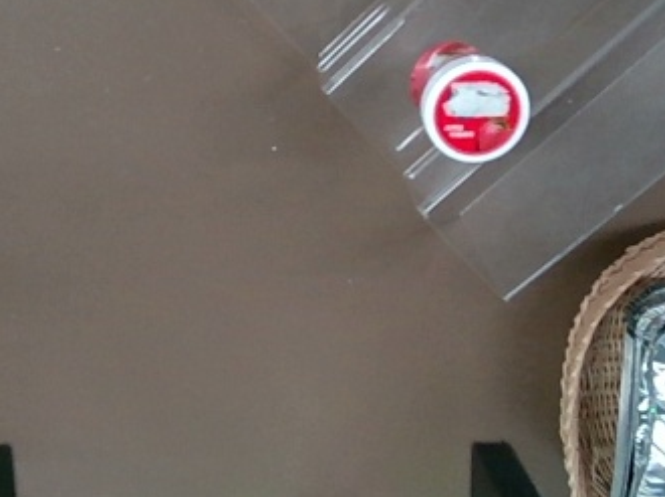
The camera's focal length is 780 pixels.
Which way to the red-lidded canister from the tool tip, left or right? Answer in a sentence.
I'd say right.

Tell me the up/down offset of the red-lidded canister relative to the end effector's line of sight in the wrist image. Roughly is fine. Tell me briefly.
Looks like 6 centimetres up.

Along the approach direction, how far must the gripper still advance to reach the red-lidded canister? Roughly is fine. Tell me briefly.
25 centimetres from the fingertips.

